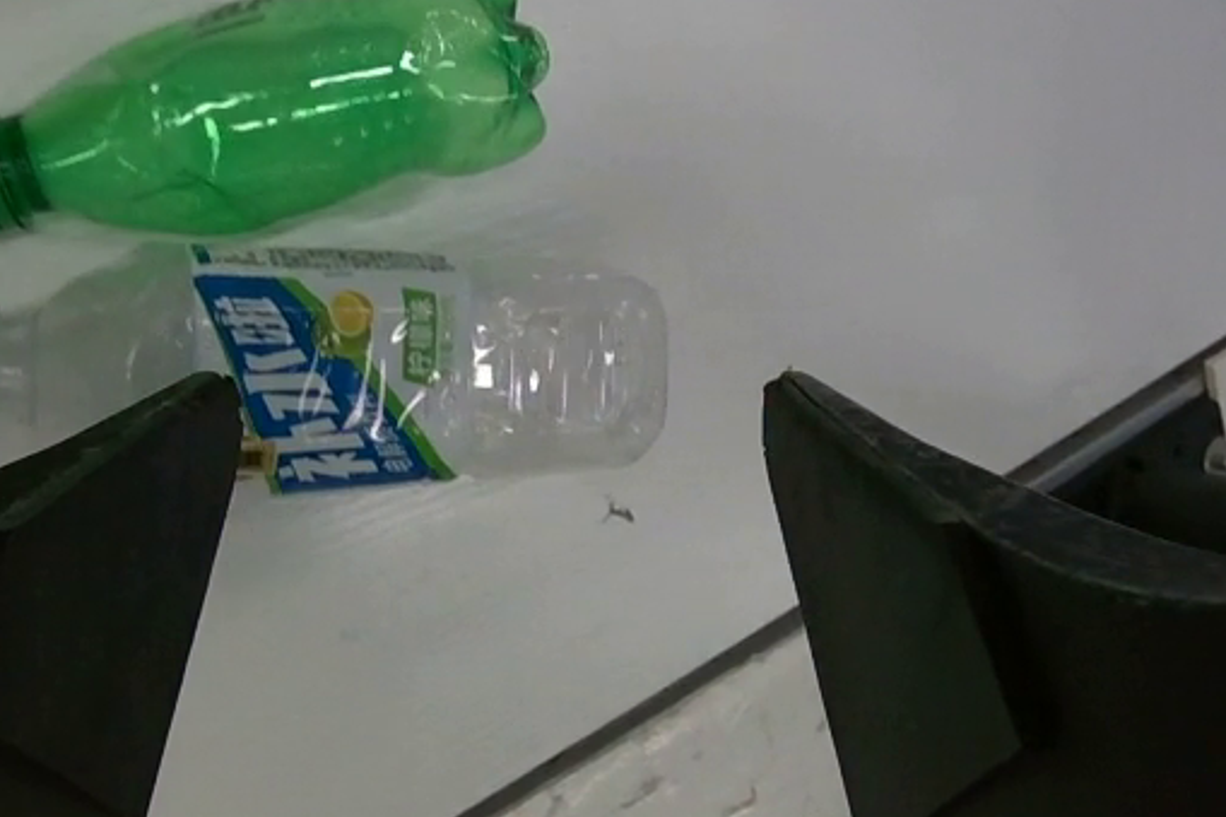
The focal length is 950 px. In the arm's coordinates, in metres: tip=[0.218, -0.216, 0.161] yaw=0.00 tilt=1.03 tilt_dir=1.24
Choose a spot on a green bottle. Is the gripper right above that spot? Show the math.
Green bottle: at (268, 116)
Going straight down, the gripper lands at: (338, 373)
Gap right in the image ≈ -0.015 m
Gap up in the image ≈ 0.063 m
Image right, in the arm's axes = (cos(yaw), sin(yaw)) = (cos(0.00), sin(0.00)) = (1.000, 0.000)
Image up, in the arm's axes = (-sin(yaw), cos(yaw)) = (0.000, 1.000)
Move = gap right × image right + gap up × image up = -0.015 × (1.000, 0.000) + 0.063 × (0.000, 1.000) = (-0.015, 0.063) m
Target = tip + move = (0.218, -0.216) + (-0.015, 0.063) = (0.203, -0.153) m
Distance to move = √((-0.015)² + 0.063²) = 0.065 m
Lined up (within 0.02 m)? 0.065 ≥ 0.02, so no
